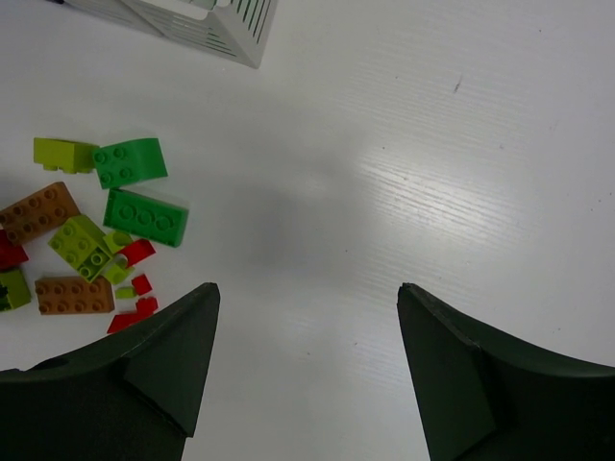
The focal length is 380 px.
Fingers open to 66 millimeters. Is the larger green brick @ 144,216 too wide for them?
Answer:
No.
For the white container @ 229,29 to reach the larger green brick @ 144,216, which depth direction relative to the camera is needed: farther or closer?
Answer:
farther
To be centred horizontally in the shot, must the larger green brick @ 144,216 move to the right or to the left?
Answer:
right
